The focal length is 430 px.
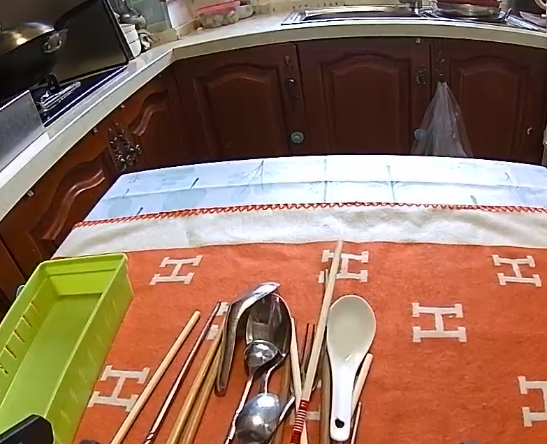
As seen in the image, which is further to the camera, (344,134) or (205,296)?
(344,134)

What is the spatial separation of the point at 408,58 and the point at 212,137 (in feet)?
2.057

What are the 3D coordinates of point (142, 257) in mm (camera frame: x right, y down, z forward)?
(-149, 37, 473)

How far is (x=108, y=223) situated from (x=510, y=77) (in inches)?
43.95

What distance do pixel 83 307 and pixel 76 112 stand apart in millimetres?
502

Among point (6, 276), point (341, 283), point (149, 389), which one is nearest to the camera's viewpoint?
point (149, 389)

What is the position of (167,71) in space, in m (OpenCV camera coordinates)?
(-0.294, -0.440, 1.144)

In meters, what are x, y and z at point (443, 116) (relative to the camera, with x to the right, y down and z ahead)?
(0.477, -0.321, 1.138)

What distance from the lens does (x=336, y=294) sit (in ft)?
1.244

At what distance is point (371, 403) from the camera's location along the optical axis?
0.282 metres

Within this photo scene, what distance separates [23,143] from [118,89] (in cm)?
28.1

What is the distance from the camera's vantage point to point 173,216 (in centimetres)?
53.5

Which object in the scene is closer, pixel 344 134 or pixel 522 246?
pixel 522 246

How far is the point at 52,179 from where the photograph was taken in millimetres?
669

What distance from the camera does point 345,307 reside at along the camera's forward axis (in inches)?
13.26

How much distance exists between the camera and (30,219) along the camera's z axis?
2.003ft

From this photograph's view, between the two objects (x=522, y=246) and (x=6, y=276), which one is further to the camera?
(x=6, y=276)

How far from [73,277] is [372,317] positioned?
31.4 cm

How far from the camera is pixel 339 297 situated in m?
0.375

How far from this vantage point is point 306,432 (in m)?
0.263

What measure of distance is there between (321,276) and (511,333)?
0.183 metres

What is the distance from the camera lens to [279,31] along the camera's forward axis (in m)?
1.107

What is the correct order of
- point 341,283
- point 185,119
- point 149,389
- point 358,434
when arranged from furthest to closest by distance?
point 185,119 → point 341,283 → point 149,389 → point 358,434
